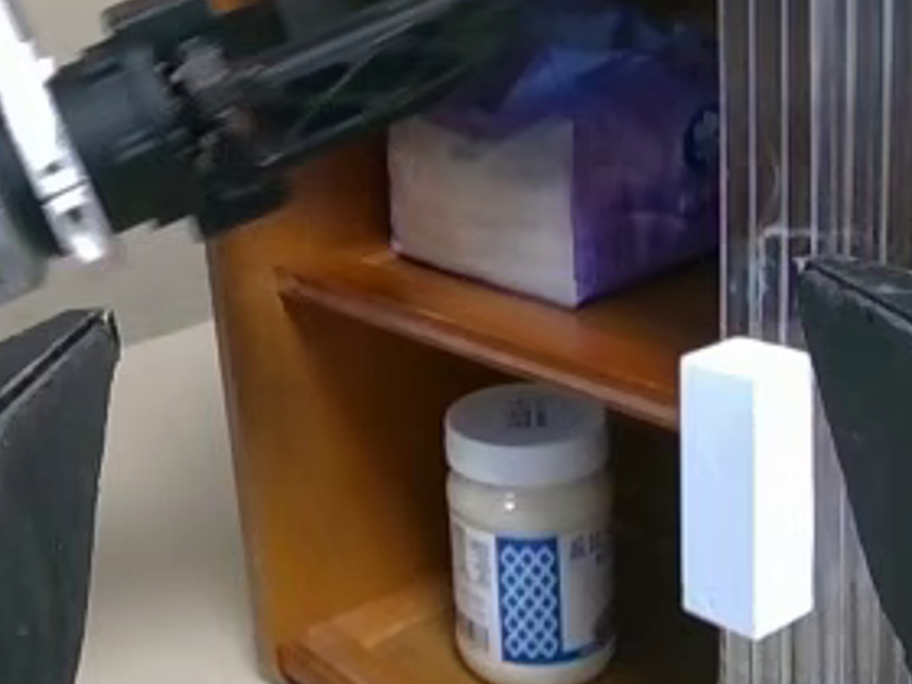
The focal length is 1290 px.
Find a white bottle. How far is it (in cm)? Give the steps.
Location: (529, 486)
Endpoints: (455, 540), (611, 537)
Size in pixels = √((611 - 455)² + (540 - 537)²) = 156 px
Real size ≈ 5.0 cm
Depth = focal length × real size / size in pixels = 1290 × 5.0 / 156 = 41.3 cm
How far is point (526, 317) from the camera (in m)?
0.370
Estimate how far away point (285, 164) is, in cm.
32.7
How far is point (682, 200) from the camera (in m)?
0.382
